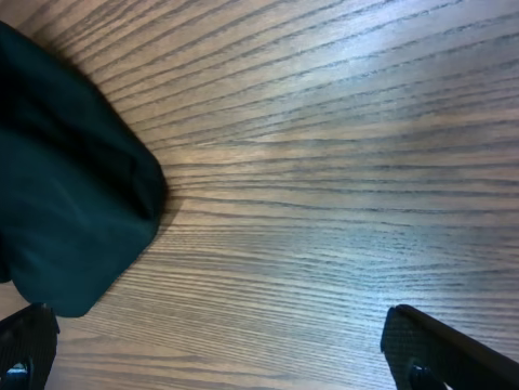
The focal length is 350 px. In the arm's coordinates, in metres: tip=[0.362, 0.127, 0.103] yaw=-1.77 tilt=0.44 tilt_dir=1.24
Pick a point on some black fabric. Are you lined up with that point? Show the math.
Black fabric: pixel (12, 156)
Going straight down, the gripper lands at: (308, 191)
Error right in the picture ≈ -0.191 m
Error up in the picture ≈ 0.003 m
Picture right, in the arm's axes = (cos(yaw), sin(yaw)) = (cos(-1.77), sin(-1.77)) = (-0.198, -0.980)
Picture up, in the arm's axes = (-sin(yaw), cos(yaw)) = (0.980, -0.198)
Move = error right * picture right + error up * picture up = -0.191 * (-0.198, -0.980) + 0.003 * (0.980, -0.198) = (0.041, 0.187) m
New position = tip + move = (0.362, 0.127) + (0.041, 0.187) = (0.403, 0.314) m
Distance to move = sqrt(0.041^2 + 0.187^2) = 0.191 m
Lined up (within 0.02 m)? 0.191 >= 0.02, so no
